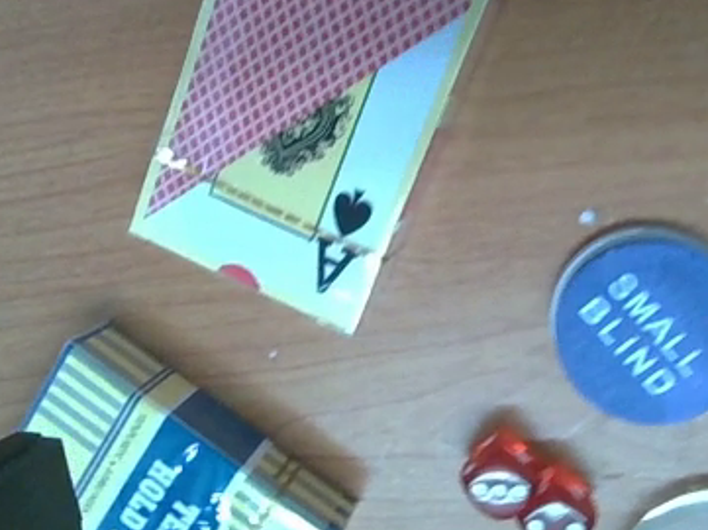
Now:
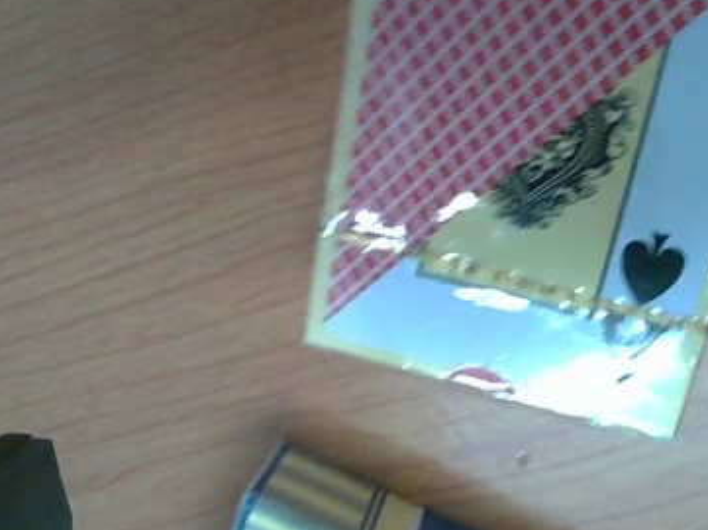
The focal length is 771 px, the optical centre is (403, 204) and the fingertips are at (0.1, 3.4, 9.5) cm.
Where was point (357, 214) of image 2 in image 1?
[178, 148]
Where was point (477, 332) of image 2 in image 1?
[240, 240]
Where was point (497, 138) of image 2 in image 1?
[269, 112]
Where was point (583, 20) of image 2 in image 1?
[329, 48]
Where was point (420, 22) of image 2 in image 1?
[236, 31]
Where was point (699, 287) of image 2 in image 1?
[379, 230]
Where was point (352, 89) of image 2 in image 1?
[188, 66]
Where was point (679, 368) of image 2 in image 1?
[363, 283]
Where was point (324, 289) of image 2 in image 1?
[148, 195]
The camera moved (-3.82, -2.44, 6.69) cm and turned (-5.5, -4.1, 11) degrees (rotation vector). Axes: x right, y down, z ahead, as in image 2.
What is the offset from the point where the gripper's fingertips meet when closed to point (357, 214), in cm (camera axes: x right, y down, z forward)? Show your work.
Same point in image 1: (178, 148)
Lens distortion: small
Corrected for the turn = (178, 148) rotated by (5.5, 4.1, -11) degrees = (221, 114)
Parallax in x = 221 − 357 = -136 px
Pixels from centre = 221 − 403 = -182 px
Depth = (focal length × move right − pixels from centre × move ahead) ÷ parallax = (771 × (-3.82) − (-182) × 6.69) ÷ (-136) = (-2945.22 − (-1217.58)) ÷ (-136) = -1727.64 ÷ (-136) = 12.7 cm
Right of the camera = (x − centre x) × depth ÷ focal length = (357 − 403) × 12.7 ÷ 771 = -0.8 cm
Down from the camera = (y − centre y) × depth ÷ focal length = (214 − 204) × 12.7 ÷ 771 = 0.2 cm
From the fingertips = (right, down, depth) − fingertips = (-0.8, 0.2, 12.7) − (0.1, 3.4, 9.5) = (-0.9, -3.2, 3.2) cm
Between the fingers? no
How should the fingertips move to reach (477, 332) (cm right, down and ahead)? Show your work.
Same point in image 1: (240, 240)
Lens distortion: small
Corrected for the turn = (240, 240) rotated by (5.5, 4.1, -11) degrees = (299, 191)
Parallax in x = 299 − 477 = -178 px
Pixels from centre = 299 − 403 = -104 px
Depth = (focal length × move right − pixels from centre × move ahead) ÷ parallax = (771 × (-3.82) − (-104) × 6.69) ÷ (-178) = (-2945.22 − (-695.76)) ÷ (-178) = -2249.46 ÷ (-178) = 12.6 cm
Right of the camera = (x − centre x) × depth ÷ focal length = (477 − 403) × 12.6 ÷ 771 = 1.2 cm
Down from the camera = (y − centre y) × depth ÷ focal length = (332 − 204) × 12.6 ÷ 771 = 2.1 cm
From the fingertips = (right, down, depth) − fingertips = (1.2, 2.1, 12.6) − (0.1, 3.4, 9.5) = (1.1, -1.3, 3.1) cm
Between the fingers? no
